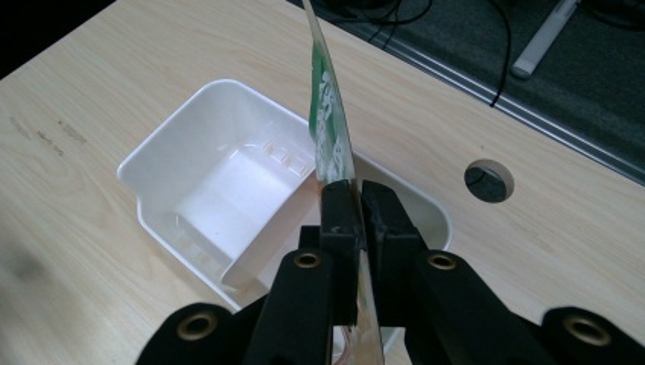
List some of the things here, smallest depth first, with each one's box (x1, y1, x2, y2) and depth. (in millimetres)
- white plastic bin: [117, 79, 452, 309], 344 mm
- black cable: [329, 0, 432, 26], 1370 mm

